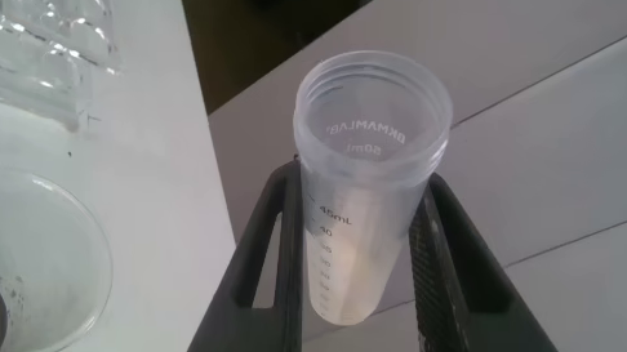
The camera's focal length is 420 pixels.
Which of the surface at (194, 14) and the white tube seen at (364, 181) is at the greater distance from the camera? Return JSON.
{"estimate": "surface at (194, 14)"}
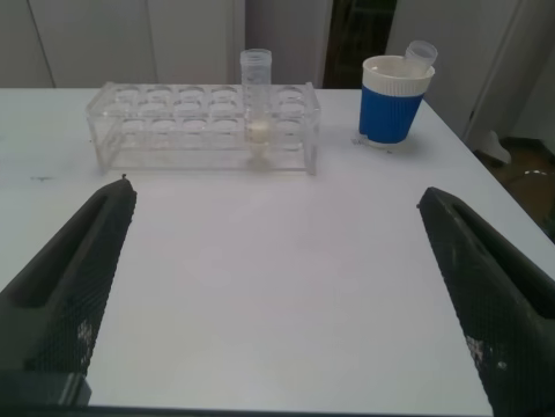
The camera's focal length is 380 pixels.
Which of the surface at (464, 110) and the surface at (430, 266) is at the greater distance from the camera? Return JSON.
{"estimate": "surface at (464, 110)"}
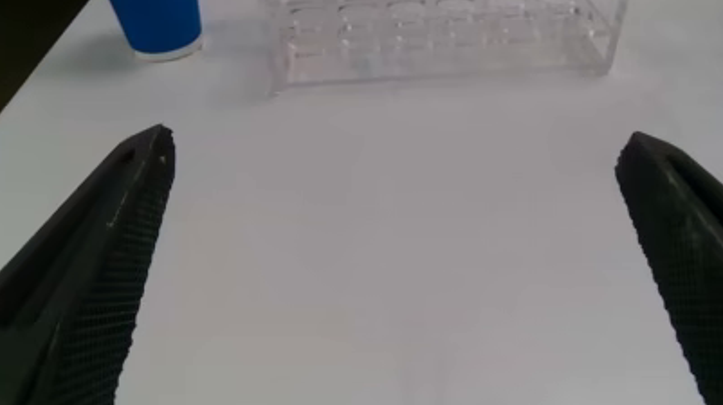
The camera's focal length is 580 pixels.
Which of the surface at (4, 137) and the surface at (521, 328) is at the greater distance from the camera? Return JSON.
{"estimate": "surface at (4, 137)"}
